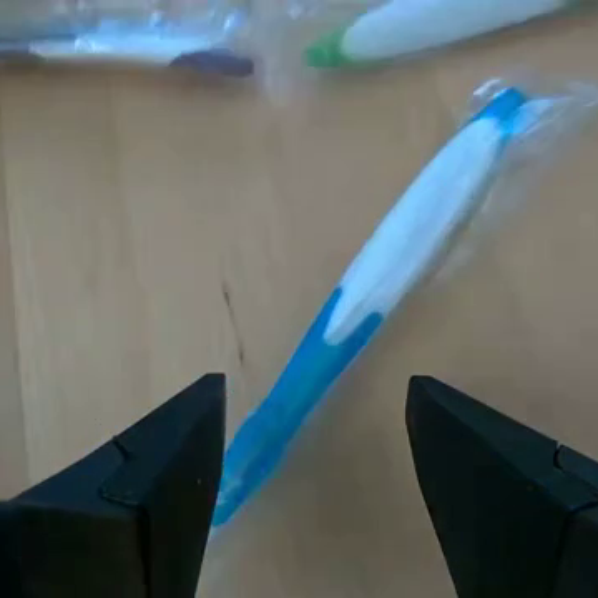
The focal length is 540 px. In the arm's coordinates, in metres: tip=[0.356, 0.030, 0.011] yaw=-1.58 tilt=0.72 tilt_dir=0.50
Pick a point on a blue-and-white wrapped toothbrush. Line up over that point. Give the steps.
Blue-and-white wrapped toothbrush: at (396, 286)
Where the gripper would land: (328, 401)
Offset right in the picture: about 0.017 m
Offset up in the picture: about 0.023 m
Picture right, in the arm's axes = (cos(yaw), sin(yaw)) = (cos(-1.58), sin(-1.58)) = (-0.009, -1.000)
Picture up, in the arm's axes = (-sin(yaw), cos(yaw)) = (1.000, -0.009)
Move = offset right * picture right + offset up * picture up = 0.017 * (-0.009, -1.000) + 0.023 * (1.000, -0.009) = (0.023, -0.017) m
Target = tip + move = (0.356, 0.030) + (0.023, -0.017) = (0.379, 0.013) m
Distance to move = sqrt(0.023^2 + (-0.017)^2) = 0.029 m
Already lined up (within 0.02 m)? 0.029 >= 0.02, so no
